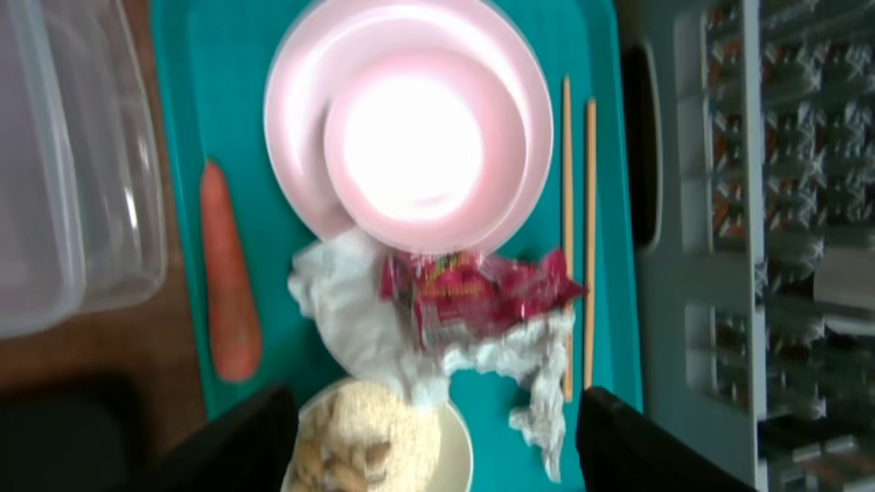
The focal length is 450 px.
<question>Seen from the camera, to align the gripper with the carrot, should I move the gripper right or left?</question>
<answer>left</answer>
<question>After rotating the image 360 degrees, does the shiny red snack wrapper appear to the left of the carrot?</question>
<answer>no</answer>
<question>If you ran np.fliplr on the photo, which side would the teal tray at <216, 36> appear on, left or right?</question>
<answer>right</answer>
